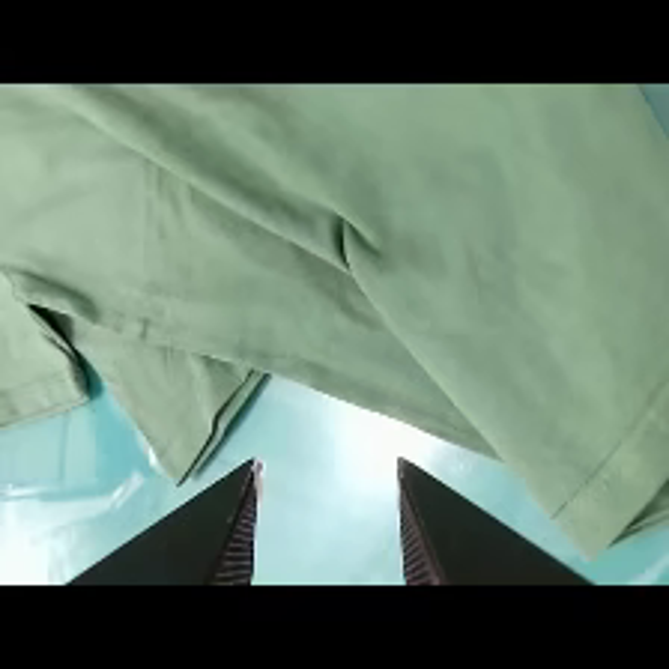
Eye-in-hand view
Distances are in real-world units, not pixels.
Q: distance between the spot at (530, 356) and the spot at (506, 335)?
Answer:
Just about 0.014 m.
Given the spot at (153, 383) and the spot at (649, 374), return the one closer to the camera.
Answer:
Should be the spot at (649, 374).
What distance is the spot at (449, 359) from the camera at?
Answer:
0.328 m from the camera.
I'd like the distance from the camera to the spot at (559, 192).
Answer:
Close to 0.293 m.
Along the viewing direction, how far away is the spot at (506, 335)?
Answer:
0.315 m or so.
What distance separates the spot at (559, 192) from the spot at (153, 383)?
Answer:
Somewhere around 0.257 m.
